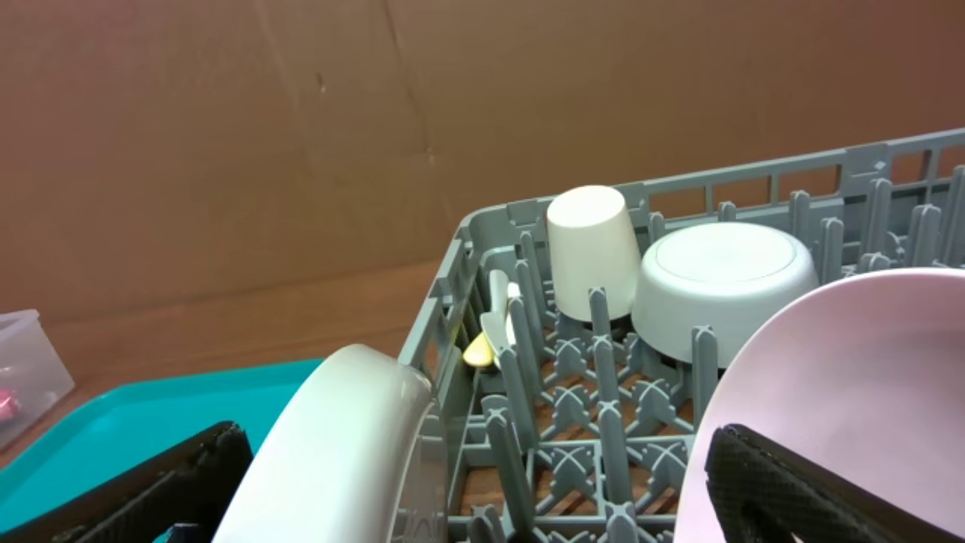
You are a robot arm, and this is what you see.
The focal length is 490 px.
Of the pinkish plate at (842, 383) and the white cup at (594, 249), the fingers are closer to the pinkish plate.
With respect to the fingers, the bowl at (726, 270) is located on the right.
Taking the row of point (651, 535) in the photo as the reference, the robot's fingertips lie above it.
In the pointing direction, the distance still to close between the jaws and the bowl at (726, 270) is 19 cm.
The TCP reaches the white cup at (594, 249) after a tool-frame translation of 8 cm right, 6 cm down and 24 cm forward.
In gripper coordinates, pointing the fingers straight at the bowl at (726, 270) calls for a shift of 14 cm right and 5 cm down.
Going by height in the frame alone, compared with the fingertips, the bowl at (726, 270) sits higher.
